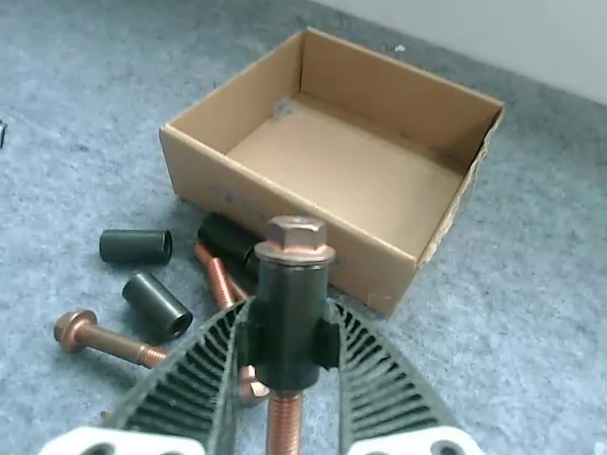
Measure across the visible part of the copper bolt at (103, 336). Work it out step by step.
Actual size: about 4.5 cm
Edge pixels: (54, 327), (147, 344)
Size in the image = sqrt((147 - 54)^2 + (344 - 327)^2) = 95 px
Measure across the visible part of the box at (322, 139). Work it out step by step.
Actual size: about 15.7 cm
Edge pixels: (226, 83), (453, 215)
Size in the image = sqrt((453 - 226)^2 + (215 - 83)^2) = 263 px
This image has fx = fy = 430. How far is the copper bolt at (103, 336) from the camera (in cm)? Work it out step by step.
Distance from the camera = focal length * actual size / size in the image = 430 * 4.5 / 95 = 20.4 cm
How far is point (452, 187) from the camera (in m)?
0.30
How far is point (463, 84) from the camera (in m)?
0.38
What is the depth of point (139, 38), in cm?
38.7
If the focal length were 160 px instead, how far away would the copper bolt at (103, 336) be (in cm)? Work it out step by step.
Distance from the camera = focal length * actual size / size in the image = 160 * 4.5 / 95 = 7.6 cm
